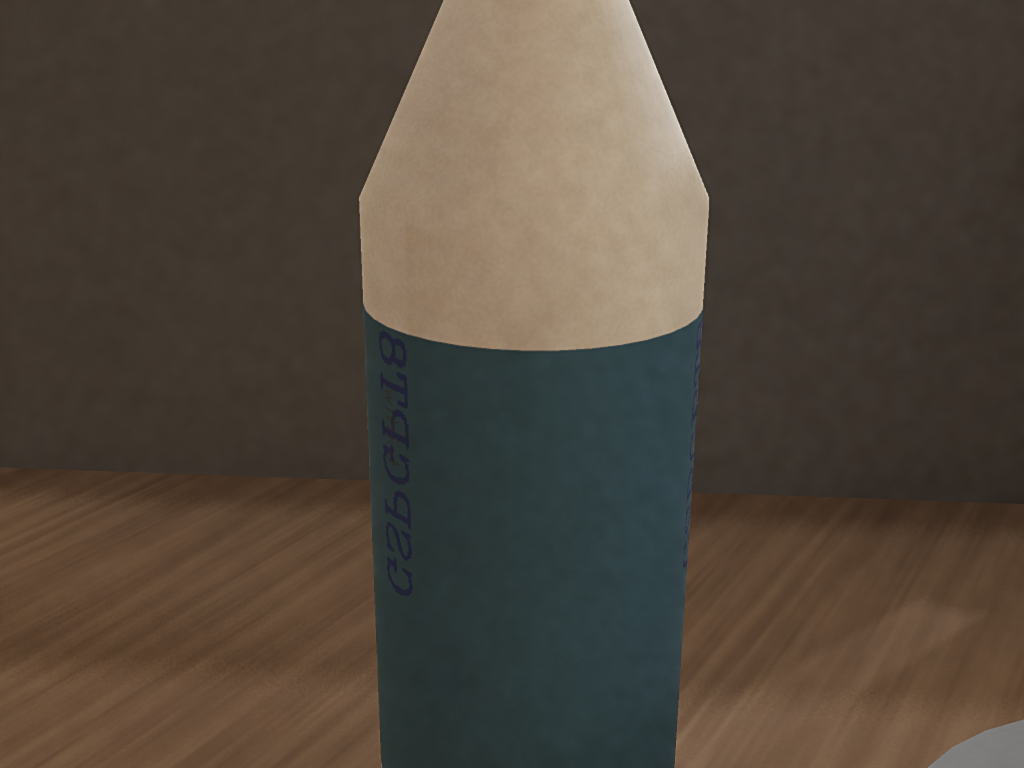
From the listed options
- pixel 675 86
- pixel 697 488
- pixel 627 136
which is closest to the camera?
pixel 627 136

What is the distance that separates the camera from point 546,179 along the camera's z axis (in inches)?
7.03

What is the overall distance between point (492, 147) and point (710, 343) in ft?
0.700

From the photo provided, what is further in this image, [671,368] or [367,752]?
[367,752]

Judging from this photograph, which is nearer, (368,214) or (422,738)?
(368,214)

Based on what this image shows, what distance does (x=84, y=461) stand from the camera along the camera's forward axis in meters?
0.413

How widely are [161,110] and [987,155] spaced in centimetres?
25.4

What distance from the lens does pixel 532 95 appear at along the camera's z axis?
0.180m

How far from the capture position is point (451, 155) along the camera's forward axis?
0.182 meters

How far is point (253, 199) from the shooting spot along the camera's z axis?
376mm

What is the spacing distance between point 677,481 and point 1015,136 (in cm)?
21.0

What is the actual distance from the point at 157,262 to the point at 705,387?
7.25 inches

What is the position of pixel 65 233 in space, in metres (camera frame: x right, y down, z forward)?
(-0.146, -0.049, 0.385)

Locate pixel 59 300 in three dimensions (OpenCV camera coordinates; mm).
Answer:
(-151, -28, 393)

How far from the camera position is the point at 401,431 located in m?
0.199

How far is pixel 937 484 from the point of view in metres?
0.392

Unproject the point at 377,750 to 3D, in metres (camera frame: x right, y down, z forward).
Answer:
(-0.031, 0.084, 0.268)

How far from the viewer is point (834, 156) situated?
35.8cm

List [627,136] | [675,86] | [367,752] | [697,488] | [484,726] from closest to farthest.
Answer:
[627,136] → [484,726] → [367,752] → [675,86] → [697,488]

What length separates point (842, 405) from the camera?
1.262 ft

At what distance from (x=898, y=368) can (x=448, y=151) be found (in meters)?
0.240

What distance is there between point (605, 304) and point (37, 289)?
0.890 ft
